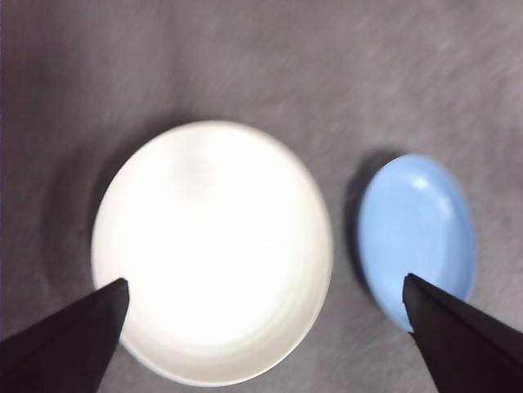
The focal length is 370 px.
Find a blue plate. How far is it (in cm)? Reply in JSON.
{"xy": [418, 229], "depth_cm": 44.8}
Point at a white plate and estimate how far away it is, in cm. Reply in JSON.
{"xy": [212, 250], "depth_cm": 31.3}
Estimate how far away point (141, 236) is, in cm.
28.4
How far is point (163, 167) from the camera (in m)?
0.293
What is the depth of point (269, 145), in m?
0.334
